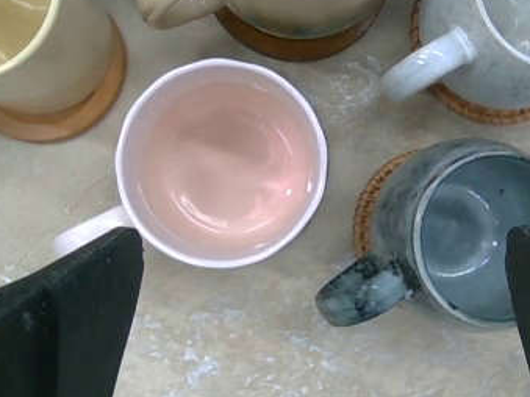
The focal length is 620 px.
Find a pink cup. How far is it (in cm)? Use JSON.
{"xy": [221, 152], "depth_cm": 34.2}
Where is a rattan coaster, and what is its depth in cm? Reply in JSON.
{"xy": [33, 128], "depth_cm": 33.5}
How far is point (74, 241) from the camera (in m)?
0.259
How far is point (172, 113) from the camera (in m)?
0.289
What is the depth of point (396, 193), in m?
0.294
